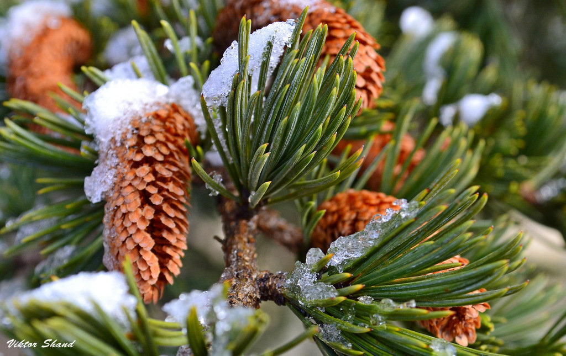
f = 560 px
Estimate, in the real 3D scene, the distance from pixel (x=539, y=290) to pixel (x=118, y=182). Roughly is fine.

6 inches.

Which sits in front relative to the camera, pixel (x=539, y=290) or pixel (x=261, y=46)?

Pixel (x=261, y=46).

How far off is the green conifer sprig near (x=286, y=121) from whoever took this picture? Roughly is fine.

6 inches.

How far off is pixel (x=118, y=182) from whoever took this picture? Roughly is fine.

6 inches.

